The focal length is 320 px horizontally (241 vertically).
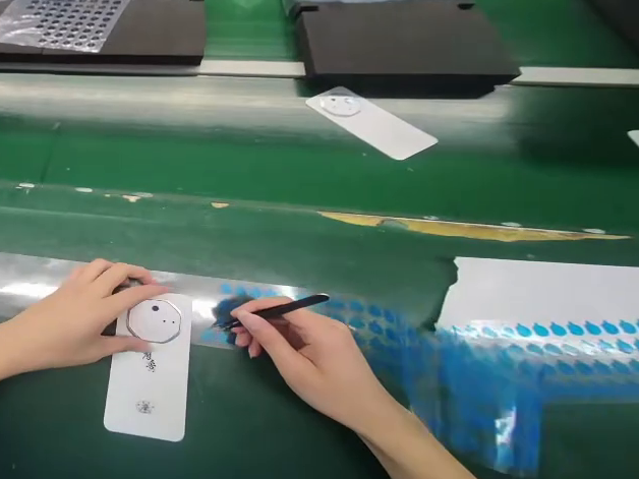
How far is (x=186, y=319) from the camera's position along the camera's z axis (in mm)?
340

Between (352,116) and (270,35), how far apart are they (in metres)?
0.32

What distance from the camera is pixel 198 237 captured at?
384 millimetres

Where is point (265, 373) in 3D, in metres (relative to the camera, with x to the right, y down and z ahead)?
(-0.048, 0.176, 0.379)

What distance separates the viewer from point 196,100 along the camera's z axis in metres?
0.46

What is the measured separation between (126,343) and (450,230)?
1.337 feet

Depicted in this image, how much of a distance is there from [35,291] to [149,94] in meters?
0.41

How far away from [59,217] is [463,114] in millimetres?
595

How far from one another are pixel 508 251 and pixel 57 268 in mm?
500

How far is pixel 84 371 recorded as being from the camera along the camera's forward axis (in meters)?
0.28

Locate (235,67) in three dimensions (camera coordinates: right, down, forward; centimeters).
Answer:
(-9.9, -37.3, 53.8)

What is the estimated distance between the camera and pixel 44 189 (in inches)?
12.38

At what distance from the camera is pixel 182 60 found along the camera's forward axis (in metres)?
0.46

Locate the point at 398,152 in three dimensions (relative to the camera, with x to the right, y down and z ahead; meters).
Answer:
(0.096, -0.154, 0.560)

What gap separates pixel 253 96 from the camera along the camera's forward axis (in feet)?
1.67

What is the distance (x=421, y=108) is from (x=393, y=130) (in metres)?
0.08

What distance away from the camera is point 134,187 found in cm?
37.0

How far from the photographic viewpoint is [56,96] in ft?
1.19
